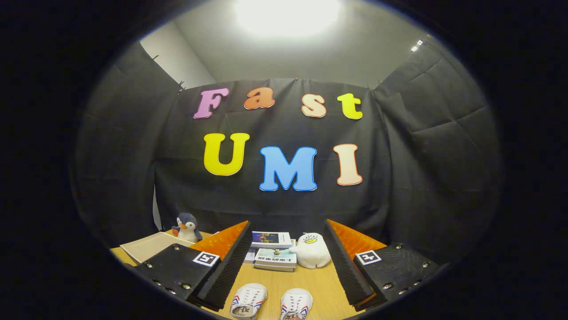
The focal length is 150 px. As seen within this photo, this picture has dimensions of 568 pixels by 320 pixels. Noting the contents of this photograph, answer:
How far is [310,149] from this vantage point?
0.914 metres

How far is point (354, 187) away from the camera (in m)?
0.856

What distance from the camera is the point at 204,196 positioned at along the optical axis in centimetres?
86.5

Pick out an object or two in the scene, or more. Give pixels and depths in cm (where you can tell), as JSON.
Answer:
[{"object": "bright ceiling light", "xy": [286, 16]}, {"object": "plush penguin", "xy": [187, 227], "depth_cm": 49.4}, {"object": "white plush duck", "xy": [312, 250], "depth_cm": 47.5}, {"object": "wooden table", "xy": [326, 291]}]

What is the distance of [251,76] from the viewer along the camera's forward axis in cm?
205.0

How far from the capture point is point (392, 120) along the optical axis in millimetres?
828

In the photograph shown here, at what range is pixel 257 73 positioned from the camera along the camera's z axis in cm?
198.8

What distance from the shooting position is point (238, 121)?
0.945m

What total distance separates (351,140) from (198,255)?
1.017 m

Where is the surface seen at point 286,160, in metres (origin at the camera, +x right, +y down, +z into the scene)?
(-0.010, -0.039, 0.904)

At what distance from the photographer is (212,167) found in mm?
895

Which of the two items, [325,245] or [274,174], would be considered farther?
[274,174]

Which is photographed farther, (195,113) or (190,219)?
(195,113)

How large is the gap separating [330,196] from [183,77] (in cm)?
232.7

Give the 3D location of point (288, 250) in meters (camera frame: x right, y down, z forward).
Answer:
(-0.001, 0.422, 0.530)

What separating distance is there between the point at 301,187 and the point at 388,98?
3.409ft

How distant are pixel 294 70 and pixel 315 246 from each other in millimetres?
2580

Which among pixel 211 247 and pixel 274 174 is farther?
pixel 274 174
